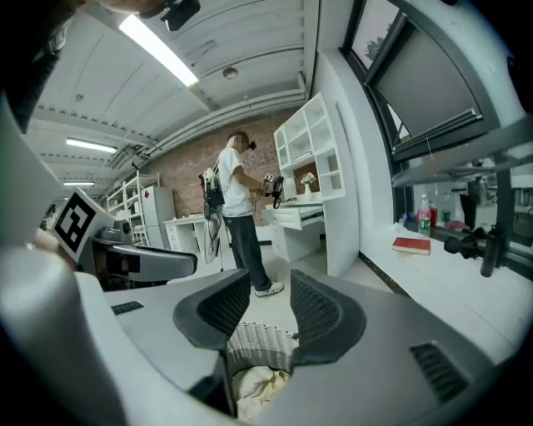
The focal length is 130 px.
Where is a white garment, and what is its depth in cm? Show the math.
Location: (237, 205)
Endpoints: (231, 148), (237, 216)
Size in pixels = √((237 − 231)² + (216 − 148)²) = 68 px
True size ≈ 54.9 cm
Distance = focal length × true size / size in pixels = 130 × 54.9 / 68 = 105.0 cm
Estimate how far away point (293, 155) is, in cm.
167.2
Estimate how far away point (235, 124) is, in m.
2.254
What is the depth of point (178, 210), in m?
2.696
